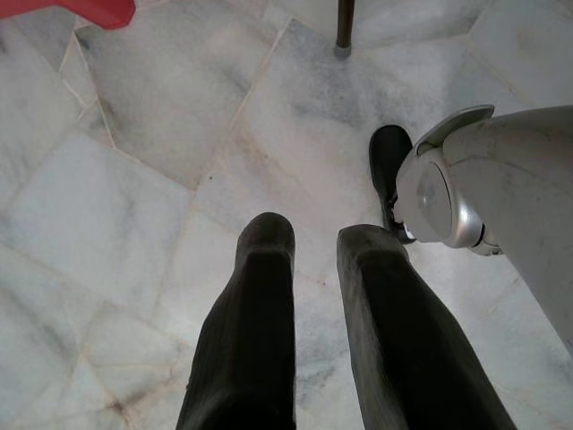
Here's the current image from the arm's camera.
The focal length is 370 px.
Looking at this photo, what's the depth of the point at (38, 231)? about 70.4 centimeters
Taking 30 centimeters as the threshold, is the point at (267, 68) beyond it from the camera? yes
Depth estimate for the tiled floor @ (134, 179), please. about 66.1 centimeters
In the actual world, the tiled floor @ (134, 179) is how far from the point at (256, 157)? about 23.3 centimeters
